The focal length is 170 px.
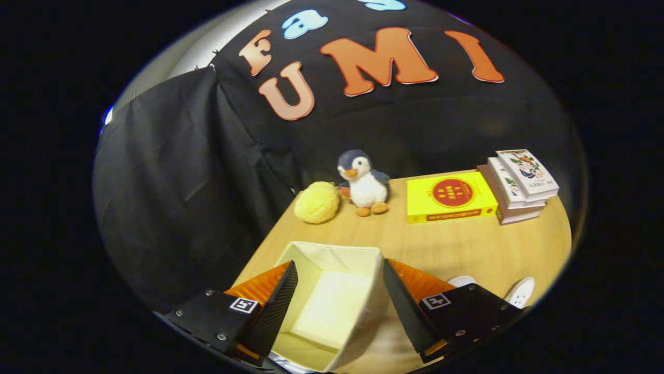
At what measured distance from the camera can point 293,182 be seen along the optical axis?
3.544 ft

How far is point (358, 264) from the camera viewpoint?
11.84 inches

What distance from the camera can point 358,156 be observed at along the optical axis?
1.599 feet

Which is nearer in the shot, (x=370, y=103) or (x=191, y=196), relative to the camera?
(x=370, y=103)

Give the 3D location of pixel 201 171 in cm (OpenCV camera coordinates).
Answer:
(-78.5, -15.0, 74.0)

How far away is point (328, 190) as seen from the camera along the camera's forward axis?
0.58 metres

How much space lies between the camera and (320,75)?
1.837ft

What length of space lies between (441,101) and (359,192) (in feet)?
1.66

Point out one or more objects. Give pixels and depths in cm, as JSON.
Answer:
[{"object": "yellow book", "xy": [448, 197], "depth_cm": 40.8}, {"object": "penguin toy", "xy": [363, 182], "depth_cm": 50.6}, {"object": "cream fabric storage box", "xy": [332, 251], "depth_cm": 28.7}, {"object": "yellow plush ball", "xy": [317, 203], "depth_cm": 54.7}, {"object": "wooden table", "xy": [467, 243], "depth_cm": 30.3}]

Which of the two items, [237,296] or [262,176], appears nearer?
[237,296]

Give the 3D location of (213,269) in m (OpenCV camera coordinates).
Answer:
(-0.719, 0.502, 0.700)

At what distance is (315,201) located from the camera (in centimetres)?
55.0

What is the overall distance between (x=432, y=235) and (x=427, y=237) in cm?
1.5

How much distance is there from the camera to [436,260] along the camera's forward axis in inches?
12.23

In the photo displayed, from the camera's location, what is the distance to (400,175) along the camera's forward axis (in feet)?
2.46

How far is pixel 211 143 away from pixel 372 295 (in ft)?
3.75

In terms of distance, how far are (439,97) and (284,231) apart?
2.790 feet
